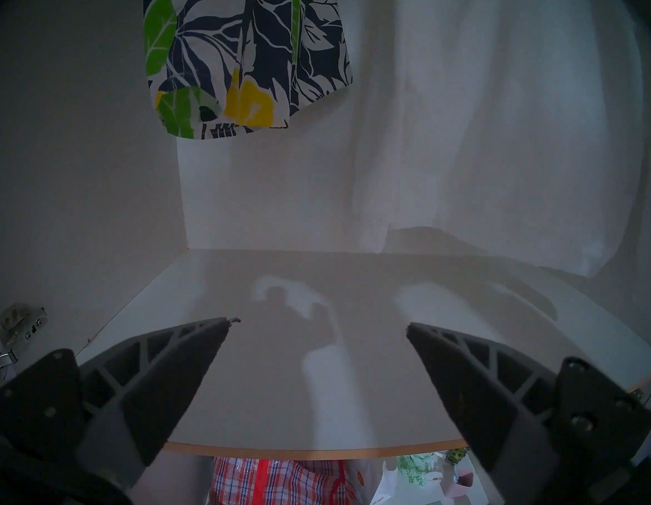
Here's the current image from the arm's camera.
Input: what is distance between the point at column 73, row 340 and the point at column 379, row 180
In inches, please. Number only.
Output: 26.2
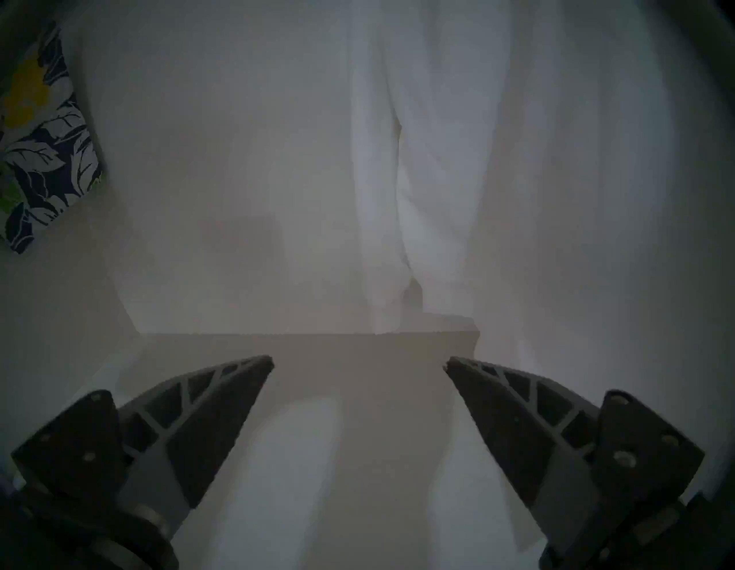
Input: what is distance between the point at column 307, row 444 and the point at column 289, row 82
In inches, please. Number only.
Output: 20.5
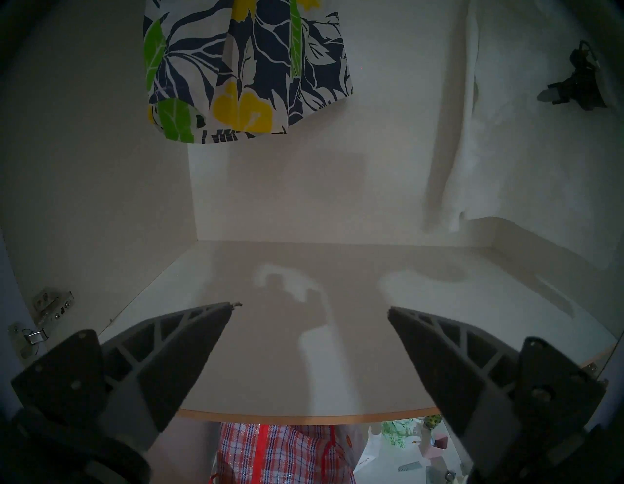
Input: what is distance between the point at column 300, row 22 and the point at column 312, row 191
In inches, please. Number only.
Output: 15.4
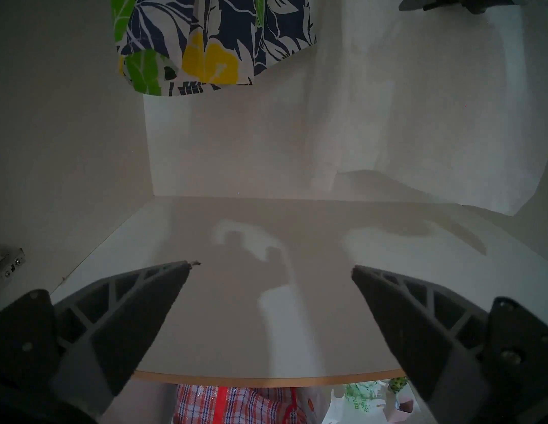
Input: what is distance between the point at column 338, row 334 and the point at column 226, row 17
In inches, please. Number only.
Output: 17.5
